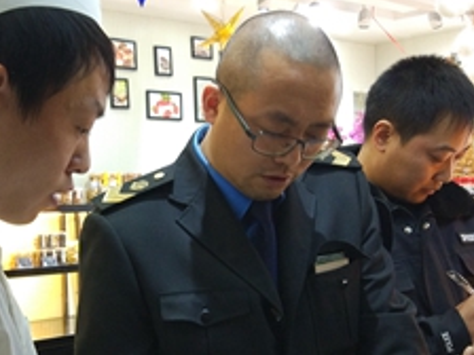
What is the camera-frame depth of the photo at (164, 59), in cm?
570.0
